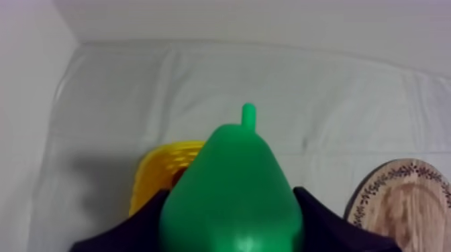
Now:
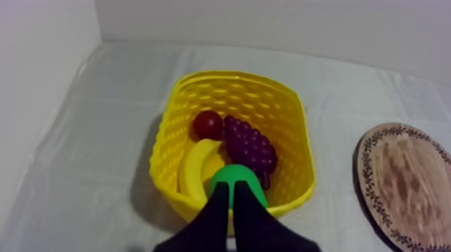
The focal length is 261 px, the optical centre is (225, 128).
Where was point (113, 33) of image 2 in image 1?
[88, 34]
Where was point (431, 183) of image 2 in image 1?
[424, 235]
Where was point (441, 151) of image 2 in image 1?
[448, 195]
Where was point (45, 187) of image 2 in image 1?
[51, 239]
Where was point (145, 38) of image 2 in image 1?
[125, 36]
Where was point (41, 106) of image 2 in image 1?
[26, 157]
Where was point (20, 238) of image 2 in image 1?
out of view
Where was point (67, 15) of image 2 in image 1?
[24, 48]
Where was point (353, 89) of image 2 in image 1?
[368, 106]
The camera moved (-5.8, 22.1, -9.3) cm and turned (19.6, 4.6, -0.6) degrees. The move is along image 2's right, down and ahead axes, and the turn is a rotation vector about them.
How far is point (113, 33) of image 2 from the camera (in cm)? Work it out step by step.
Match in image 1: (88, 34)
Lens distortion: too large to triangulate
Estimated depth ≈ 64.5 cm
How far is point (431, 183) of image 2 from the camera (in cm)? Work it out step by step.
Match in image 1: (424, 235)
Lens distortion: too large to triangulate
Estimated depth ≈ 40.2 cm
